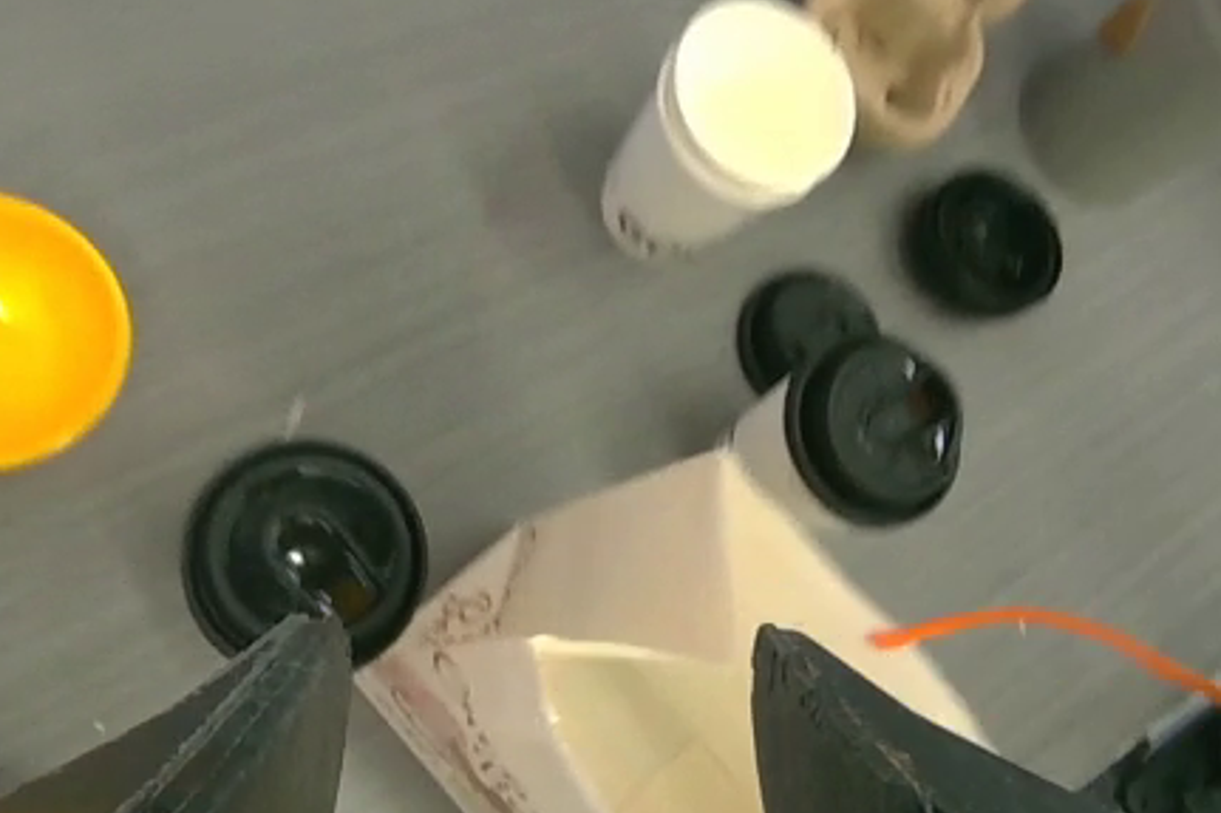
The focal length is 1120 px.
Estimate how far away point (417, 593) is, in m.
0.411
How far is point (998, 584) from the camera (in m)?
0.638
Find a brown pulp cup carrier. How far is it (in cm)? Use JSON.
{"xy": [905, 1], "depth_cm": 62.7}
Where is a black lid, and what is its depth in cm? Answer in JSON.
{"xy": [301, 528], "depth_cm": 39.6}
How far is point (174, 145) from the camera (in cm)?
52.8
